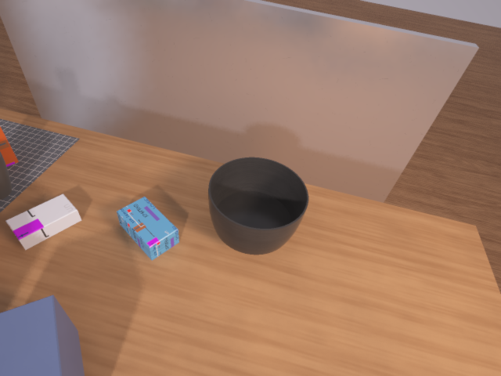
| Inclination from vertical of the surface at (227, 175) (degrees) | 4 |
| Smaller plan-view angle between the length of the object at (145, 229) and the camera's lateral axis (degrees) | 44 |
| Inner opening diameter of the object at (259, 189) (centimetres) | 10.4 |
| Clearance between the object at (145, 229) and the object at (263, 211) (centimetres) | 3.7 |
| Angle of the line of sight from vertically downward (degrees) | 45 |
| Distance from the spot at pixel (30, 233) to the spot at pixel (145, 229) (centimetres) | 10.9 |
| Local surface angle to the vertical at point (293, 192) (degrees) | 6 |
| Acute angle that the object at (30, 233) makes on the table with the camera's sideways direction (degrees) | 47 |
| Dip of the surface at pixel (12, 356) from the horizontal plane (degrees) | 0 |
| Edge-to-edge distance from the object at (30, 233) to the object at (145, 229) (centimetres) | 4.2 |
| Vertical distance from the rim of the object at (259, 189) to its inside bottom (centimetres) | 5.0 |
